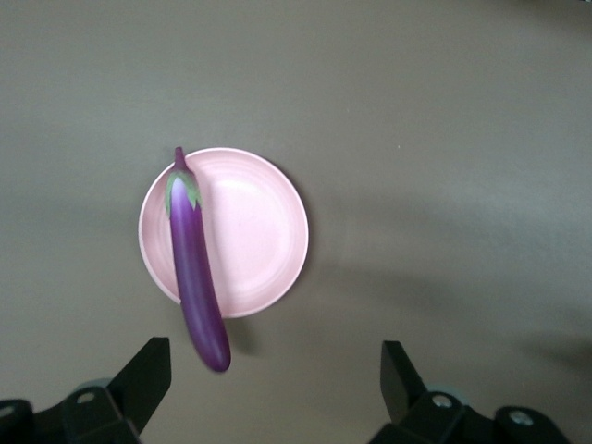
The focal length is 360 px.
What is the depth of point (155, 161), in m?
0.43
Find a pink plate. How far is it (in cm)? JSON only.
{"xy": [260, 232], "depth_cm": 43.0}
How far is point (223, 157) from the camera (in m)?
0.41
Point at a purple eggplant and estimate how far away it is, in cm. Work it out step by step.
Location: (194, 268)
Edge pixels: (173, 165), (213, 371)
Apparent span = √((213 − 173)² + (371 − 165)²) = 210 px
Physical span ≈ 23.0 cm
Depth = focal length × physical span ÷ apparent span = 360 × 23.0 ÷ 210 = 39.4 cm
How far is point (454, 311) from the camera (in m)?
0.44
